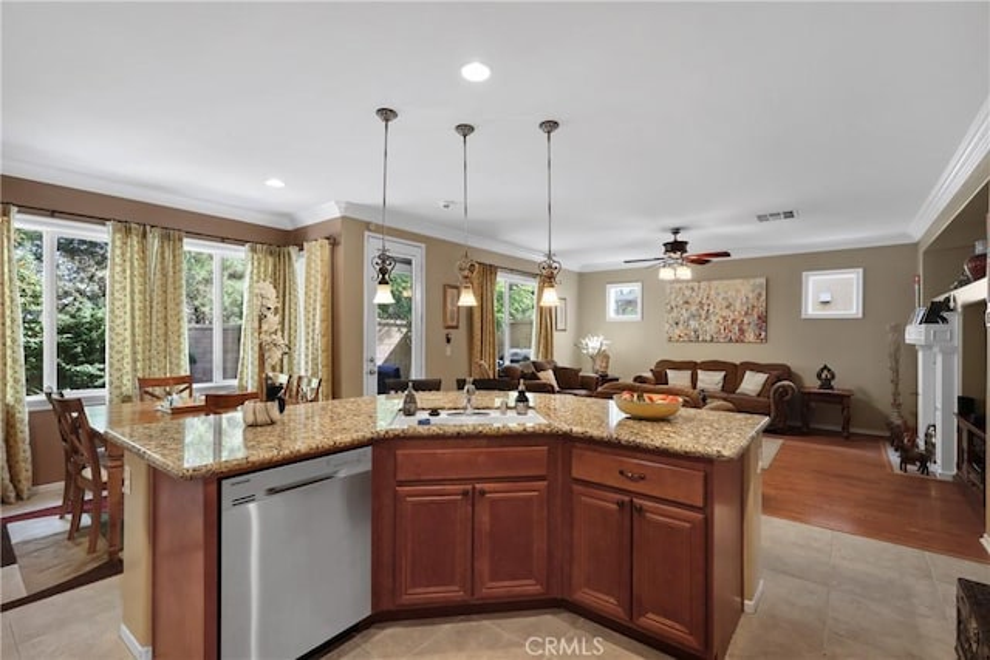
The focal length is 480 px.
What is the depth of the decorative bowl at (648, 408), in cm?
240.6
